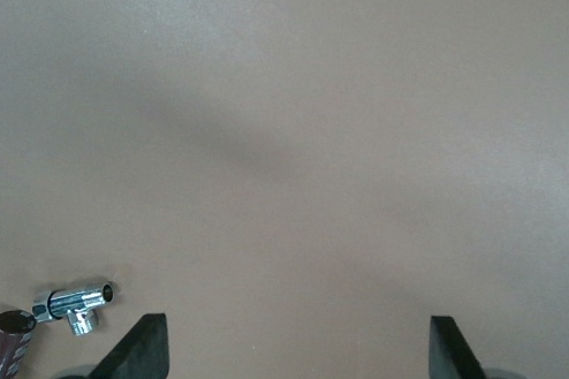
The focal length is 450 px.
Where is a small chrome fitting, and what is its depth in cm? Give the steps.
Position in the image: (75, 304)
Endpoints: (36, 317), (103, 306)
Apparent size = √((103 - 36)² + (317 - 306)²) = 68 px
Actual size ≈ 5.3 cm
Depth = focal length · actual size / apparent size = 450 · 5.3 / 68 = 35.1 cm
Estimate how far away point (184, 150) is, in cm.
34.8
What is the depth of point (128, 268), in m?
0.366
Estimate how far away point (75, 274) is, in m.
0.370
